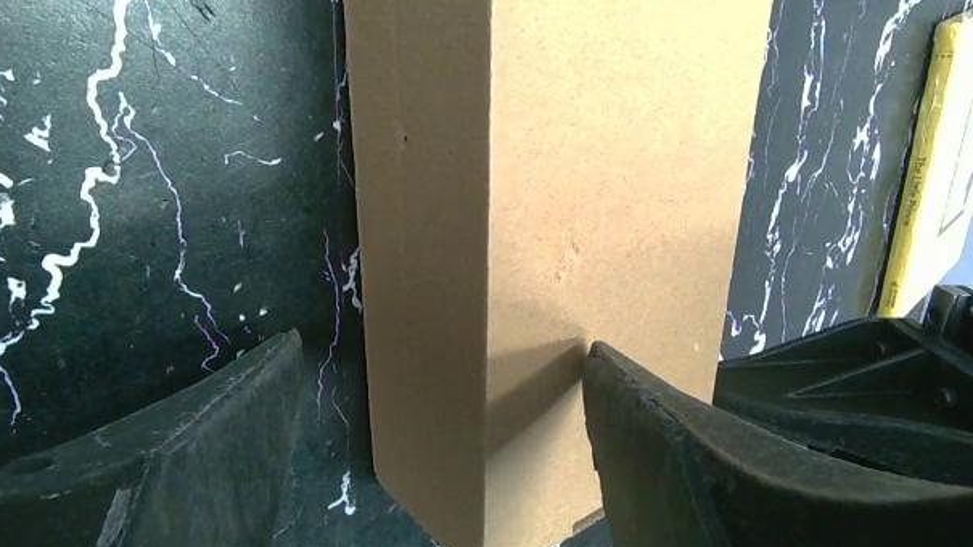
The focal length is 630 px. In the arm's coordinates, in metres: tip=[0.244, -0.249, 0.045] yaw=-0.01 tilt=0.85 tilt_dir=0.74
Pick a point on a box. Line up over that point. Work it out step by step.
Box: pixel (557, 44)
Spot straight below the gripper: (439, 354)
Error right in the image ≈ 0.009 m
Error up in the image ≈ 0.069 m
Image right, in the arm's axes = (cos(yaw), sin(yaw)) = (cos(-0.01), sin(-0.01)) = (1.000, -0.010)
Image up, in the arm's axes = (-sin(yaw), cos(yaw)) = (0.010, 1.000)
Move = error right * image right + error up * image up = 0.009 * (1.000, -0.010) + 0.069 * (0.010, 1.000) = (0.010, 0.069) m
New position = tip + move = (0.244, -0.249) + (0.010, 0.069) = (0.254, -0.180) m
Distance to move = sqrt(0.010^2 + 0.069^2) = 0.070 m
Already lined up (within 0.02 m)? 0.070 >= 0.02, so no
